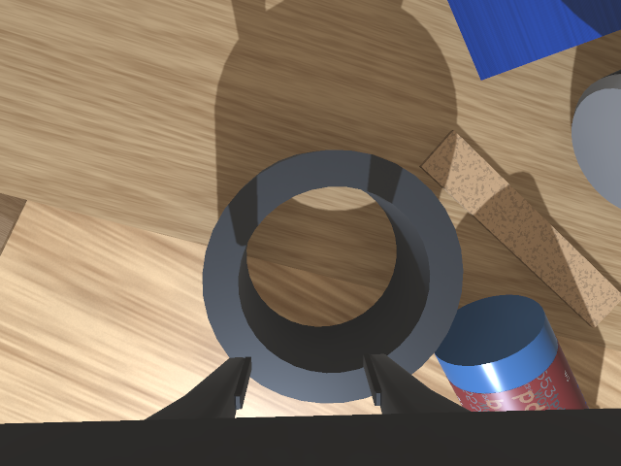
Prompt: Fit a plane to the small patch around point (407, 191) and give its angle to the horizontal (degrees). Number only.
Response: 0

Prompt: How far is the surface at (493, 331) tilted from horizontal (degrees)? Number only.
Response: 90

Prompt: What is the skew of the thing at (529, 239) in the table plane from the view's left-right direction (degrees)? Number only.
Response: 41

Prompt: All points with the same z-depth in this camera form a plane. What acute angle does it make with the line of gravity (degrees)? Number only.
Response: 79

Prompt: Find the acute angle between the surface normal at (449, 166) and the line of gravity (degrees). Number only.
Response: 0

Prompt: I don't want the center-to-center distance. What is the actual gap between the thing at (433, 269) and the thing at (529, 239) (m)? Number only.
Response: 0.013

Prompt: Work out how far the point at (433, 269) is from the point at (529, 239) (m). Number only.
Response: 0.080

